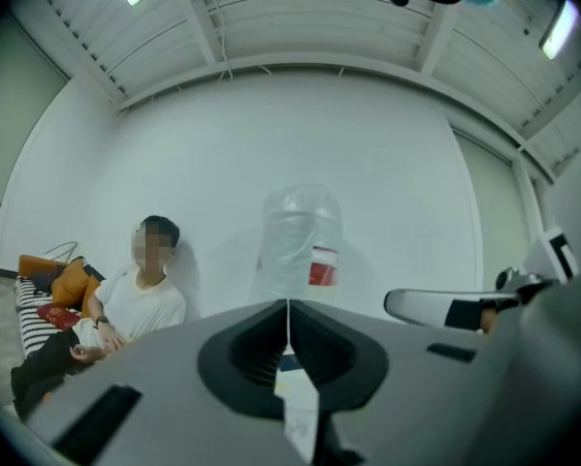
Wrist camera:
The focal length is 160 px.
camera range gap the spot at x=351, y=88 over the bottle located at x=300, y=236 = 47.1 centimetres.
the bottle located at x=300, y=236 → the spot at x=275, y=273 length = 10.7 centimetres.
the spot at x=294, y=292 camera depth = 34.2 centimetres.
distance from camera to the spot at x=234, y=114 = 81.3 centimetres.
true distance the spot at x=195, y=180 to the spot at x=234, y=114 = 51.5 centimetres.
